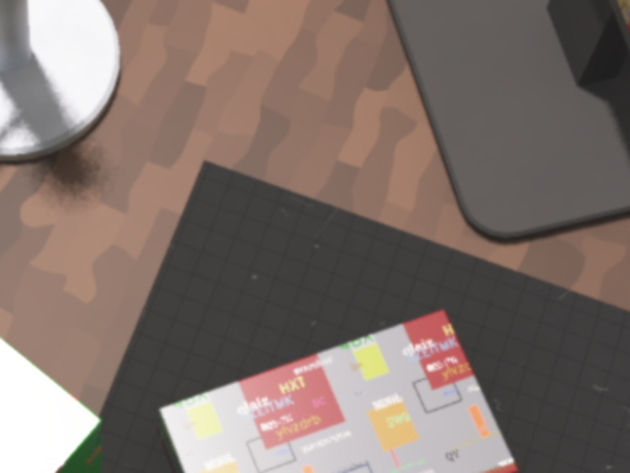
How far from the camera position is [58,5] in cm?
118.1

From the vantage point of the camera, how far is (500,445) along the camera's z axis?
1.076 metres

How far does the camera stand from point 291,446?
106.3 cm

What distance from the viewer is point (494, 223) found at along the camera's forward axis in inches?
45.58

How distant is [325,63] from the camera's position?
3.936ft

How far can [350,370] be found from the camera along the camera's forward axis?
108.3 centimetres

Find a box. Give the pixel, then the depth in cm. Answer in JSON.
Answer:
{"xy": [333, 451], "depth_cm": 106.4}
